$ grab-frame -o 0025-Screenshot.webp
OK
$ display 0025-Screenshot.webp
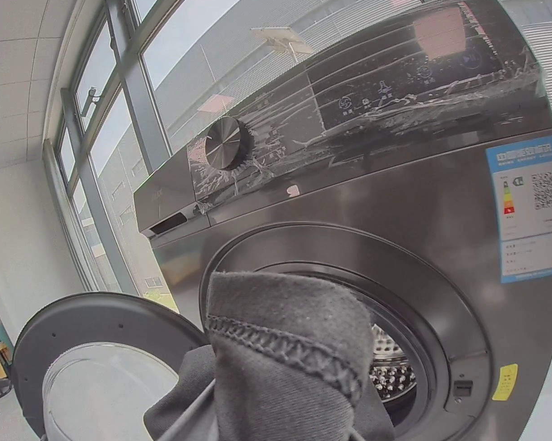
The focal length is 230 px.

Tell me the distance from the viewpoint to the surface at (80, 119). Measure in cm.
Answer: Estimated at 206.9 centimeters.
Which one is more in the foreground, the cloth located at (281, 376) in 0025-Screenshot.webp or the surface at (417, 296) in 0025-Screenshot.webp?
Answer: The cloth located at (281, 376) in 0025-Screenshot.webp is in front.
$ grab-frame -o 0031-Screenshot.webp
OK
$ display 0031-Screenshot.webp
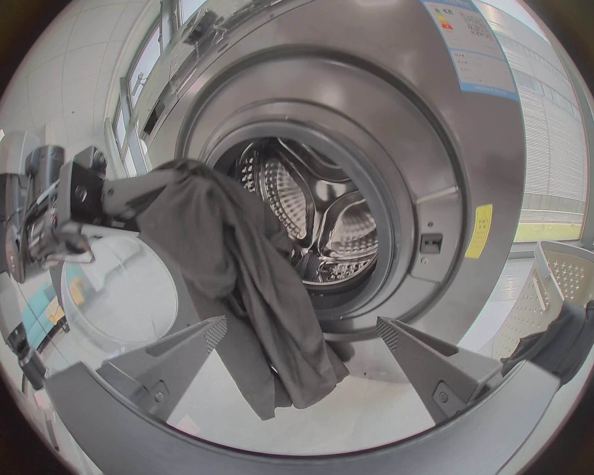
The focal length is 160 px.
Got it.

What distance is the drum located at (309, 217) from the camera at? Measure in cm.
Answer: 50.8 centimeters or so.
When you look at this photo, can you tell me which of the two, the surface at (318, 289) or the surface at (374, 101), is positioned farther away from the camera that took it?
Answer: The surface at (318, 289), by depth.
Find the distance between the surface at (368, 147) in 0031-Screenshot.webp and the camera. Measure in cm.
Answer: I'd estimate 12.1 centimeters.
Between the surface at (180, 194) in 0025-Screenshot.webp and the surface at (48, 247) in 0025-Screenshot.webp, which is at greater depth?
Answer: The surface at (48, 247) in 0025-Screenshot.webp is deeper.
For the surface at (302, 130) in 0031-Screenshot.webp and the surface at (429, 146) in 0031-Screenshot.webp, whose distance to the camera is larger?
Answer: The surface at (302, 130) in 0031-Screenshot.webp is further away.
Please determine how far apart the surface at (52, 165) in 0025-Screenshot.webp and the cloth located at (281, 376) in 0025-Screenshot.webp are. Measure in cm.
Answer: My estimate is 441.0 centimeters.
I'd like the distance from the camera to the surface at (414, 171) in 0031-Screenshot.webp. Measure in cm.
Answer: Approximately 11.2 centimeters.
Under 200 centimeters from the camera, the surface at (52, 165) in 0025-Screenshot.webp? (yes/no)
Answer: no
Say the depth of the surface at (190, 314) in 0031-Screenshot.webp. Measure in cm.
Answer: It's 31.5 centimeters away.
